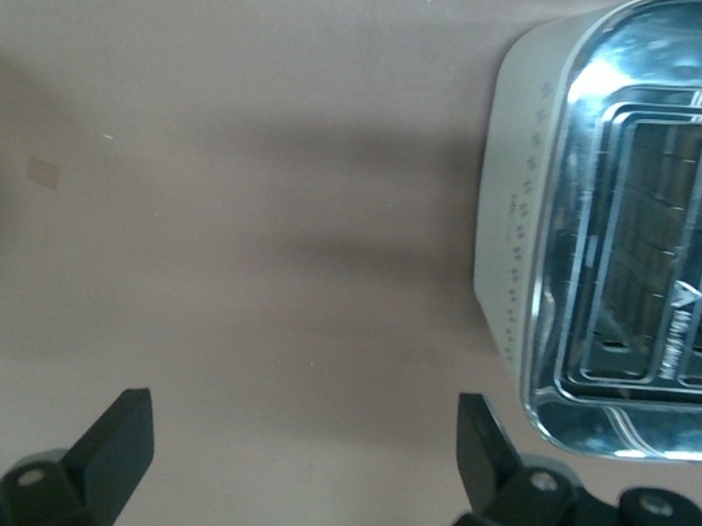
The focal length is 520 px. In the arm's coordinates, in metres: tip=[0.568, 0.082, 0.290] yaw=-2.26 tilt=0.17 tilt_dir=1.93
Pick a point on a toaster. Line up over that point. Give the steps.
Toaster: pixel (635, 256)
Where the gripper would land: (355, 196)
Offset right in the image ≈ 0.166 m
Offset up in the image ≈ 0.001 m
Image right, in the arm's axes = (cos(yaw), sin(yaw)) = (cos(-2.26), sin(-2.26)) = (-0.636, -0.772)
Image up, in the arm's axes = (-sin(yaw), cos(yaw)) = (0.772, -0.636)
Move = offset right × image right + offset up × image up = 0.166 × (-0.636, -0.772) + 0.001 × (0.772, -0.636) = (-0.105, -0.129) m
Target = tip + move = (0.568, 0.082) + (-0.105, -0.129) = (0.463, -0.047) m
Length of the move = √((-0.105)² + (-0.129)²) = 0.166 m
Already lined up (within 0.02 m)? 0.166 ≥ 0.02, so no
